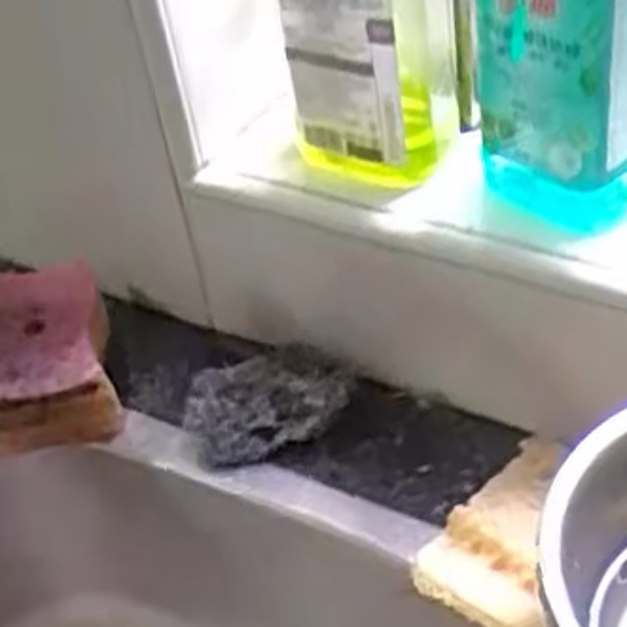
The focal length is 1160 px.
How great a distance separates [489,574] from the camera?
0.520 meters

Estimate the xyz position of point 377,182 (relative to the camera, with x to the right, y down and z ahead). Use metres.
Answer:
(0.032, -0.064, 0.580)

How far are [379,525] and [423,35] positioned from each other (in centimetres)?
23.9

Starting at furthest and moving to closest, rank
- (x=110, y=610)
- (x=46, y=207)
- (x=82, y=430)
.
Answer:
(x=46, y=207) > (x=110, y=610) > (x=82, y=430)

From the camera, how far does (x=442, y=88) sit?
1.952 ft

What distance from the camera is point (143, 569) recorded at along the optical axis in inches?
26.39

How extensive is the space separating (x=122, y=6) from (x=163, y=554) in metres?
0.300

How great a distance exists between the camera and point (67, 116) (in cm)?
77.3

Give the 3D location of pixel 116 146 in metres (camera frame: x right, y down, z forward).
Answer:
(-0.132, -0.111, 0.793)

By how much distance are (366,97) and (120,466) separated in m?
0.240

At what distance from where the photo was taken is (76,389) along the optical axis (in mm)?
601

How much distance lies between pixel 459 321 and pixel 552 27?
16.8cm

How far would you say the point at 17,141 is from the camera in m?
0.805

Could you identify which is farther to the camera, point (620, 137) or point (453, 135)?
point (453, 135)

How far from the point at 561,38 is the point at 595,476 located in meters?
0.185

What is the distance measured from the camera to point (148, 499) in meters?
0.636

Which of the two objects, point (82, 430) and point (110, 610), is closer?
point (82, 430)

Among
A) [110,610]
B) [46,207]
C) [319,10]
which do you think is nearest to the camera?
[319,10]

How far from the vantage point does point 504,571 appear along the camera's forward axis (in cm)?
52.1

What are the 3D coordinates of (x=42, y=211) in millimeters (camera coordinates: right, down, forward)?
(-197, -74, 859)

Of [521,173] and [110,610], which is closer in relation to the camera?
[521,173]

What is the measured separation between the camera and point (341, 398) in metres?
0.603

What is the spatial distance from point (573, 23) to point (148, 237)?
46.8 cm
